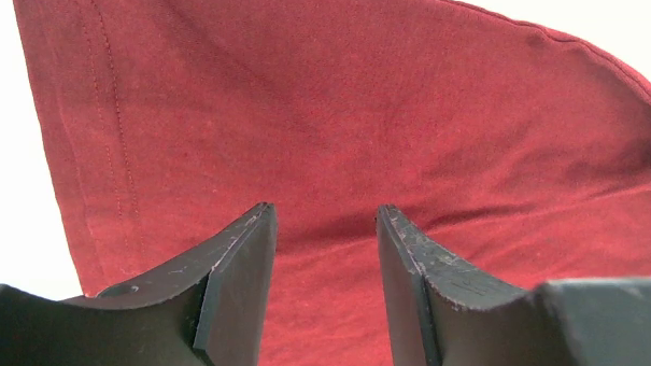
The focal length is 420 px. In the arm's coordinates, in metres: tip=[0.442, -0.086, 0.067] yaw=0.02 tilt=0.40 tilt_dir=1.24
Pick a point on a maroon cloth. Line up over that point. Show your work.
Maroon cloth: pixel (206, 88)
Going straight down, the gripper lands at: (316, 160)
Error right in the image ≈ -0.040 m
Error up in the image ≈ 0.035 m
Image right, in the arm's axes = (cos(yaw), sin(yaw)) = (cos(0.02), sin(0.02)) = (1.000, 0.020)
Image up, in the arm's axes = (-sin(yaw), cos(yaw)) = (-0.020, 1.000)
Move = error right * image right + error up * image up = -0.040 * (1.000, 0.020) + 0.035 * (-0.020, 1.000) = (-0.041, 0.034) m
Goal = tip + move = (0.442, -0.086) + (-0.041, 0.034) = (0.401, -0.052) m
Distance to move = sqrt((-0.041)^2 + 0.034^2) = 0.053 m
Lined up to begin with (within 0.02 m)? 0.053 >= 0.02, so no
